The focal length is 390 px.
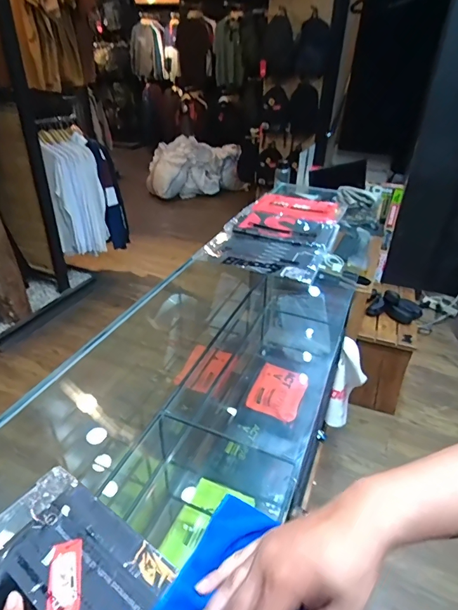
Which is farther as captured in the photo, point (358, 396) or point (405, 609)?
point (358, 396)

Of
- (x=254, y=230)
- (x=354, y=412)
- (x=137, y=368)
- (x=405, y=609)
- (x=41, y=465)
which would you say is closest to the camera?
(x=254, y=230)

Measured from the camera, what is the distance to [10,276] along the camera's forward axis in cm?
260.0

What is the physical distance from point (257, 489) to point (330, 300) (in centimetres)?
86.9

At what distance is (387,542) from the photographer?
0.339m

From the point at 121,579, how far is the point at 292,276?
68.4 cm

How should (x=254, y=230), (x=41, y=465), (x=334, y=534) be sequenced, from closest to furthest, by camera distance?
(x=334, y=534) < (x=254, y=230) < (x=41, y=465)

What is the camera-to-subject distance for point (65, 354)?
2591mm

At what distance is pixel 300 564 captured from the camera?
12.71 inches

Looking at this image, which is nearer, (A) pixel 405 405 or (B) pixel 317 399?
(B) pixel 317 399

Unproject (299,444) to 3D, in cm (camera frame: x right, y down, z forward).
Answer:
(29.6, 59.0, 163.7)

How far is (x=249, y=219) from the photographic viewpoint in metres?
1.217

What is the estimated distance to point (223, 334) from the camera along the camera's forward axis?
74.94 inches

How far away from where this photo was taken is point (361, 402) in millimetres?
2368

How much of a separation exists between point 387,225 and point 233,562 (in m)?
2.593

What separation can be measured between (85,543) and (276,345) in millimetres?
1578

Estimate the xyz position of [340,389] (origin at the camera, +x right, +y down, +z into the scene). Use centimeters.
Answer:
(49.6, 37.4, 172.9)

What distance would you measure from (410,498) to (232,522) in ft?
0.585

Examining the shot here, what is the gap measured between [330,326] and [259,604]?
1.569 meters

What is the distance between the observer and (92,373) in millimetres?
2444

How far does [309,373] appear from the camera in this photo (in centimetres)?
191.0

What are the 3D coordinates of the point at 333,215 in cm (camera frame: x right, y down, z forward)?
(35.0, -29.9, 129.4)

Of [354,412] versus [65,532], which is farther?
[354,412]
